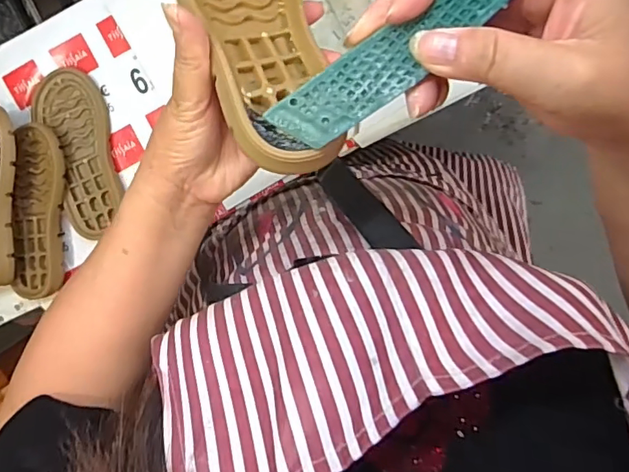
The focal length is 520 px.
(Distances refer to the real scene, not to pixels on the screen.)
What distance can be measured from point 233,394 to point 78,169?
36.2 cm

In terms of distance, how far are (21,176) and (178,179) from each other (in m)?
0.31

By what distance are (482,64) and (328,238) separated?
176 millimetres

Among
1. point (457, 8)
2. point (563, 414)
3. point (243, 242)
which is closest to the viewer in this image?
point (457, 8)

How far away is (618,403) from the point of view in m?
0.22

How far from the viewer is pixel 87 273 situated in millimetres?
318

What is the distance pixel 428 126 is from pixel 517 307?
1.07 m

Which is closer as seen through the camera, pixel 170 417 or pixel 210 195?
pixel 170 417

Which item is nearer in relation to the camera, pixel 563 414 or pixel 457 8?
pixel 457 8

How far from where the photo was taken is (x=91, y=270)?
0.32m

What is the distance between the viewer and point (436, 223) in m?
0.39

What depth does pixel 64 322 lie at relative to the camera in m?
0.32

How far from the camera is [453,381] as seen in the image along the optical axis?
198 mm

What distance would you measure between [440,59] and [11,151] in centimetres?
42.2

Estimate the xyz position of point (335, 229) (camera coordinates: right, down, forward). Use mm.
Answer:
(13, -5, 357)

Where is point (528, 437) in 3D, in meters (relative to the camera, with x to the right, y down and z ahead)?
(0.083, 0.078, 0.221)

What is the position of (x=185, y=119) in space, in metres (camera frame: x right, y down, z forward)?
(-0.069, -0.062, 0.264)

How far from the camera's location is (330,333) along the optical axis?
0.25 metres

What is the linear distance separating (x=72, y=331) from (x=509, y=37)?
11.50 inches

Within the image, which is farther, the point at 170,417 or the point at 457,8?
the point at 170,417

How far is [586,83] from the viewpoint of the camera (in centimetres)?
18.6

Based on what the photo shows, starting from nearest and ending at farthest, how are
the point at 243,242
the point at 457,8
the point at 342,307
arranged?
1. the point at 457,8
2. the point at 342,307
3. the point at 243,242

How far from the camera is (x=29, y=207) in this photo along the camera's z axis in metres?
0.51
